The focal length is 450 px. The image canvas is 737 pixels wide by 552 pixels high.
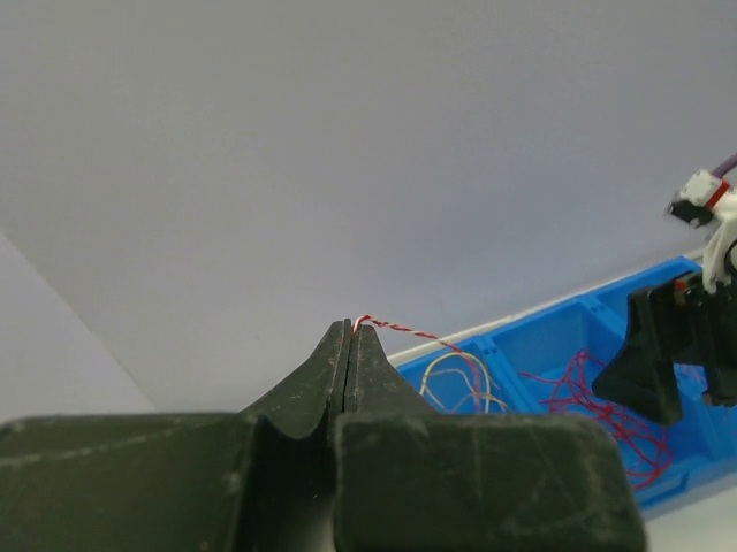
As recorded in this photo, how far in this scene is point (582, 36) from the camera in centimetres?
57.0

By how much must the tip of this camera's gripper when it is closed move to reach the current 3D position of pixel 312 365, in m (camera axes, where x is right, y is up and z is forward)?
(-0.008, -0.003, -0.045)

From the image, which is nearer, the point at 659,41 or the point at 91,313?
the point at 659,41

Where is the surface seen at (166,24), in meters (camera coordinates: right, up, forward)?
(-0.223, 0.281, 0.485)

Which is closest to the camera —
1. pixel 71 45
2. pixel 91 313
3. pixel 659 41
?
pixel 71 45

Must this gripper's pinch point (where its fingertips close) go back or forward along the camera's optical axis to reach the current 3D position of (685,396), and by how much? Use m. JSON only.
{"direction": "forward", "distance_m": 0.305}

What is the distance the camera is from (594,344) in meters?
0.605

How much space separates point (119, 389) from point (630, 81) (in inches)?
33.94

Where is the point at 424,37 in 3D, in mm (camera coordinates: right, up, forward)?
(63, 296, 539)

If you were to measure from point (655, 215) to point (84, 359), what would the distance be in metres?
0.904

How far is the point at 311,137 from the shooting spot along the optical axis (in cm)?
58.0

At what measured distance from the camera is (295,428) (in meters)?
0.067

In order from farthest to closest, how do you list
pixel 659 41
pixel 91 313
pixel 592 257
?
pixel 592 257 > pixel 91 313 > pixel 659 41

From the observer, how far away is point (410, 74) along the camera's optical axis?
55.9 cm

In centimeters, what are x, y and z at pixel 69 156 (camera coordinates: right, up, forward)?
(-36.7, 15.3, 54.2)

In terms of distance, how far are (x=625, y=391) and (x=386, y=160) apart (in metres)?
0.404

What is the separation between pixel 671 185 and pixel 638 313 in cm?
51.9

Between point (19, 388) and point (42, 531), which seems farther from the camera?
point (19, 388)

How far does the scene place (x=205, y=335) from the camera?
0.714 metres

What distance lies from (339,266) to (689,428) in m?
0.476

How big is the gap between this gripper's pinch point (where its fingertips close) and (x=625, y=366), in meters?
0.291

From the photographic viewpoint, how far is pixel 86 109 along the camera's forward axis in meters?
0.518

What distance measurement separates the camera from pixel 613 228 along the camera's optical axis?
73.7cm

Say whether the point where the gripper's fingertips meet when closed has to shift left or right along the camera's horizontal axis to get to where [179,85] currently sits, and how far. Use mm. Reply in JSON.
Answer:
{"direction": "left", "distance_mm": 218}

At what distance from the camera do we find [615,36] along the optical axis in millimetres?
576

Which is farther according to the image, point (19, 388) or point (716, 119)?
point (716, 119)

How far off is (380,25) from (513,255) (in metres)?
0.398
